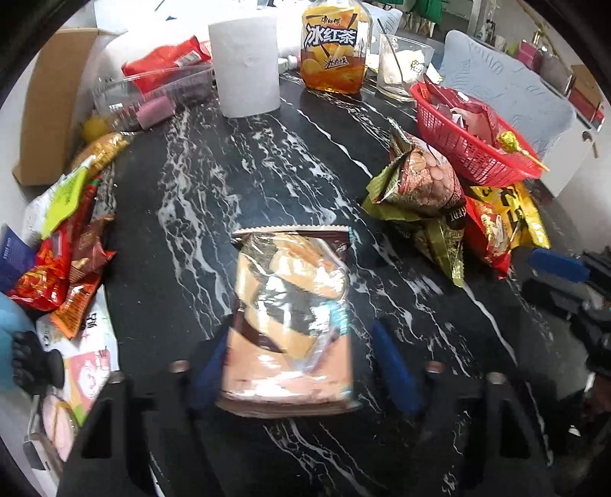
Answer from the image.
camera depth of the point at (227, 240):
15.0 centimetres
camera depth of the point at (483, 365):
10.8 centimetres
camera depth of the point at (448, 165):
11.3 centimetres
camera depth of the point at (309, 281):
10.8 centimetres
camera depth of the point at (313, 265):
11.1 centimetres
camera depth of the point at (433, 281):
13.8 centimetres
